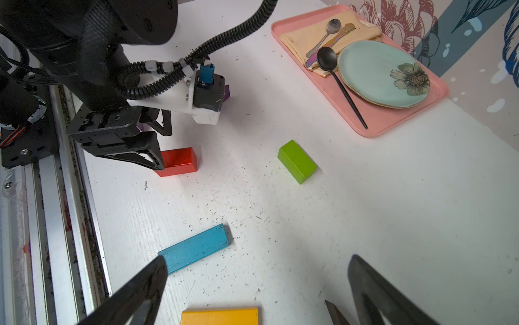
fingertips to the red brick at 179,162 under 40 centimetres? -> Yes
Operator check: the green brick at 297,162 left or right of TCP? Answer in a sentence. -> To reach the green brick at 297,162, the hand has to go right.
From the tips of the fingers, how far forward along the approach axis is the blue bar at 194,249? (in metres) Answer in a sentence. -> Along the gripper's pointing direction, the blue bar at 194,249 lies ahead of the fingertips by 0.105 metres.
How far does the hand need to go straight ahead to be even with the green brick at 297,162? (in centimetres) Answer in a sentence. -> Looking down the gripper's axis, the fingertips are behind the green brick at 297,162 by 19.6 centimetres.
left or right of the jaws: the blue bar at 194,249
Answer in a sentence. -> For alignment with the blue bar at 194,249, the direction of travel is left.
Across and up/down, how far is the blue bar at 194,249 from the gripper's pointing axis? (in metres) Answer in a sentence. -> Aligning the claw with the blue bar at 194,249 in gripper coordinates takes 0.087 metres left and 0.119 metres down.
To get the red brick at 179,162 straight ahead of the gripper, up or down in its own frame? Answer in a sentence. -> In the gripper's frame, pointing straight at the red brick at 179,162 requires the gripper to move down.
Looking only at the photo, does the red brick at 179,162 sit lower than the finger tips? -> No.
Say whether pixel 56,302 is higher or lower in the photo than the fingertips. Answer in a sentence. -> In the photo, pixel 56,302 appears lower than the fingertips.
